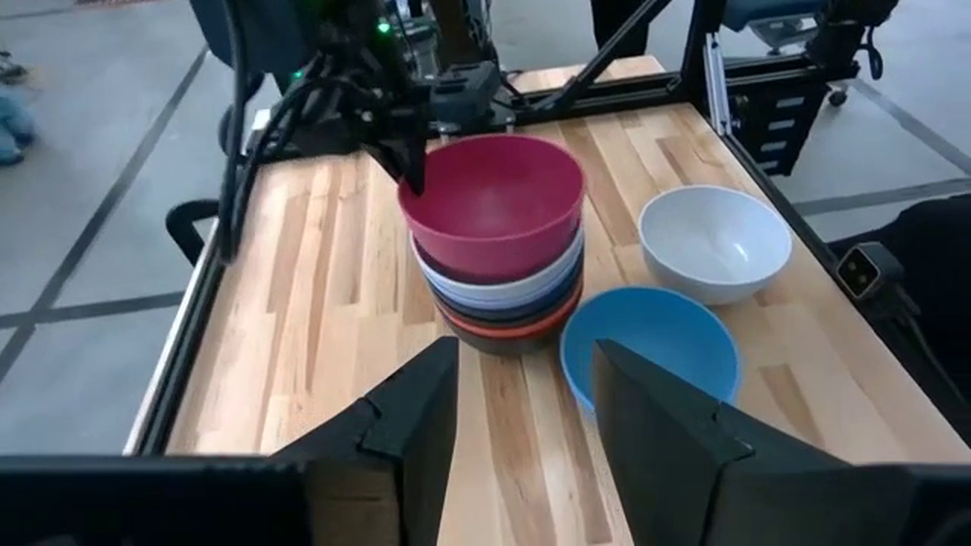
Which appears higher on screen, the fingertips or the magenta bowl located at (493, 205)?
The magenta bowl located at (493, 205).
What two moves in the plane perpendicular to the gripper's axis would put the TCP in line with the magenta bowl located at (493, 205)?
Left: 0.3 inches, down: 1.5 inches.
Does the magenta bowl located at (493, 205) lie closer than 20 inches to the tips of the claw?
Yes.
